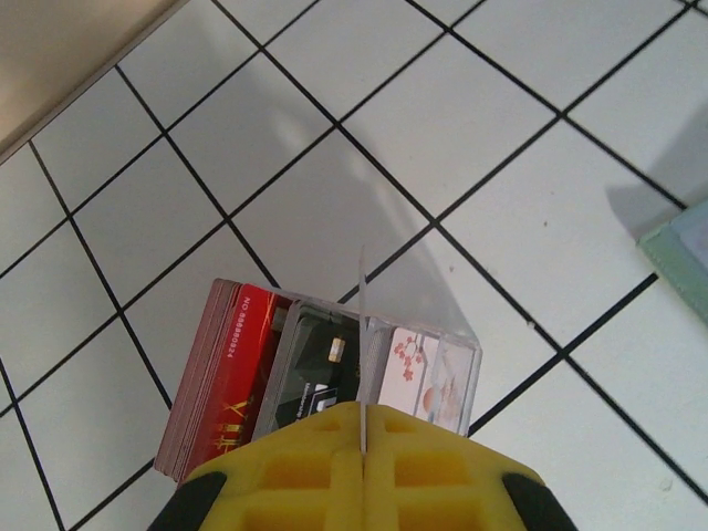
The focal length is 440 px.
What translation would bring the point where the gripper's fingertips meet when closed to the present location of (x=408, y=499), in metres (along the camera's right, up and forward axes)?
(0.006, 0.003, -0.035)

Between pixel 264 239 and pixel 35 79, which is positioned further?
pixel 35 79

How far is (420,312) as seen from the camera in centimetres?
25.0

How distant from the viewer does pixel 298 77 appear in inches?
12.56

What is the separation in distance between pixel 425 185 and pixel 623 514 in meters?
0.20

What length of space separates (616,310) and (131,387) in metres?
0.29

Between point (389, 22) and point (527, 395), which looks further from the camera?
point (389, 22)

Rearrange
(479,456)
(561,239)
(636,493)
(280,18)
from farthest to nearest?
(280,18) > (561,239) > (636,493) > (479,456)

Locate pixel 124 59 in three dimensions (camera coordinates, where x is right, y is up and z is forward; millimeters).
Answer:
(-196, 180, 374)

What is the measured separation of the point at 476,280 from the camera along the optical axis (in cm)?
24.7

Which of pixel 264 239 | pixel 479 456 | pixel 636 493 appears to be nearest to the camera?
pixel 479 456

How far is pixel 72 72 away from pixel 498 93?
36.7 centimetres

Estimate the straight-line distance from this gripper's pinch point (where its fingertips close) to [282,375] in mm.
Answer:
103

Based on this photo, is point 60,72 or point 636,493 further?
point 60,72

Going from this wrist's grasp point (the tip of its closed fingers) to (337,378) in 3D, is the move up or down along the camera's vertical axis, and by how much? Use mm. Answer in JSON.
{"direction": "down", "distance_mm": 20}

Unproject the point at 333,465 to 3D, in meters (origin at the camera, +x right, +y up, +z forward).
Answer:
(-0.003, -0.030, 0.067)

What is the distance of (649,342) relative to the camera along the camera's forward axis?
0.710 ft

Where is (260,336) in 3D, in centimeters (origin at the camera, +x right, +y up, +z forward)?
(-4.2, -3.1, 20.0)

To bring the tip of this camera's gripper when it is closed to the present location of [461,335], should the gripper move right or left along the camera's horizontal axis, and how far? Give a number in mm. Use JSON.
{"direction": "right", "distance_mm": 59}

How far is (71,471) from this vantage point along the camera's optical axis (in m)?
0.28

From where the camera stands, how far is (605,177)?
244 millimetres

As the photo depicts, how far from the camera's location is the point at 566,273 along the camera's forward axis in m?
0.23

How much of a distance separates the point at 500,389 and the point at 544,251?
0.261 ft

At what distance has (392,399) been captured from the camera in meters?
0.19

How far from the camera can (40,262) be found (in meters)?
0.34

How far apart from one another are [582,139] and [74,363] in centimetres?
36.0

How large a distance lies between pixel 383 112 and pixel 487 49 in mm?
79
